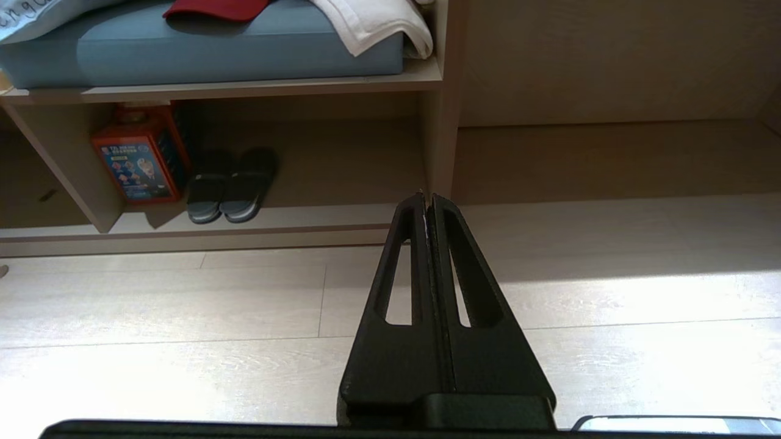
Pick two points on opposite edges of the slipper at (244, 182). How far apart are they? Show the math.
Physical span: about 10.4 cm
Edge pixels: (231, 176), (266, 193)
Apparent span = sqrt((266 - 231)^2 + (193 - 176)^2) = 39 px
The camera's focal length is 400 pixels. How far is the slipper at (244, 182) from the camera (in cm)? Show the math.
Depth = focal length * physical span / apparent span = 400 * 10.4 / 39 = 106.7 cm
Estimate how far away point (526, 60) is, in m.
1.208
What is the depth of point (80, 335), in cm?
83.9
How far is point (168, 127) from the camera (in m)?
0.989
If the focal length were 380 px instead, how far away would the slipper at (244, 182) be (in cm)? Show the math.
Depth = focal length * physical span / apparent span = 380 * 10.4 / 39 = 101.3 cm
